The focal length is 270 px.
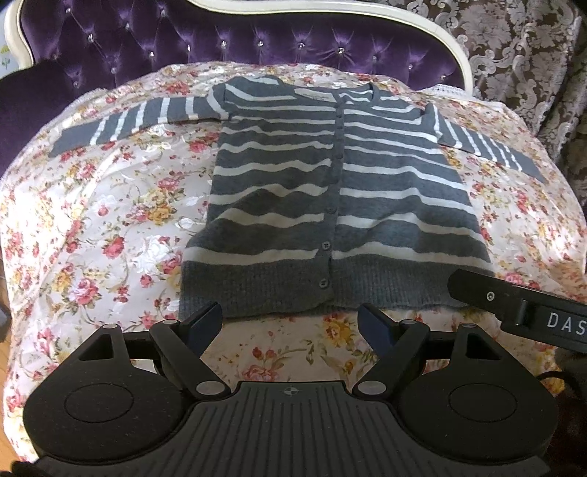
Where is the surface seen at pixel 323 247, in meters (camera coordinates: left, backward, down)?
(-0.028, -0.229, 0.002)

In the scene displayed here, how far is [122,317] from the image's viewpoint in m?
0.19

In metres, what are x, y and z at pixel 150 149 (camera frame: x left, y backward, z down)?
(0.173, -0.294, -0.120)

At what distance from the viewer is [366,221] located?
0.821ft

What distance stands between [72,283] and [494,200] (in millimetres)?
519

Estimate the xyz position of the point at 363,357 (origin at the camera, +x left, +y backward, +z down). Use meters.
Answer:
(-0.052, -0.181, 0.080)

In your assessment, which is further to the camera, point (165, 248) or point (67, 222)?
point (67, 222)

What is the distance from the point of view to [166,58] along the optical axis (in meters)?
0.51

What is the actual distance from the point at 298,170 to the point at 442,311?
0.643 feet

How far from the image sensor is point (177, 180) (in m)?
0.27

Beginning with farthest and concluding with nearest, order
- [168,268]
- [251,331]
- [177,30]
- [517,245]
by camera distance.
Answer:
[177,30] > [517,245] > [168,268] > [251,331]

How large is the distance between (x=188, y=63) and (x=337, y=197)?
0.57 metres

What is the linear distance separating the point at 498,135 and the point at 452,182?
0.36m

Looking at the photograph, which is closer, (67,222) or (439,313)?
(439,313)

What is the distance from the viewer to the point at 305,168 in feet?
0.93

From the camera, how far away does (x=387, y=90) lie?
0.48 meters

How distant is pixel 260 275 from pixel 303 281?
34 mm

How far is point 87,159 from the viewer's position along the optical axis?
297 millimetres

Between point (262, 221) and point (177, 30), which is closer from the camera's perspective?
point (262, 221)

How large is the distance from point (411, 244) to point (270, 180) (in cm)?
15.0

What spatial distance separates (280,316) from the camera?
0.649 feet

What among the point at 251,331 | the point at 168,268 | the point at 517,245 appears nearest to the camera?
the point at 251,331

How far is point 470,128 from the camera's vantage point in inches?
17.50
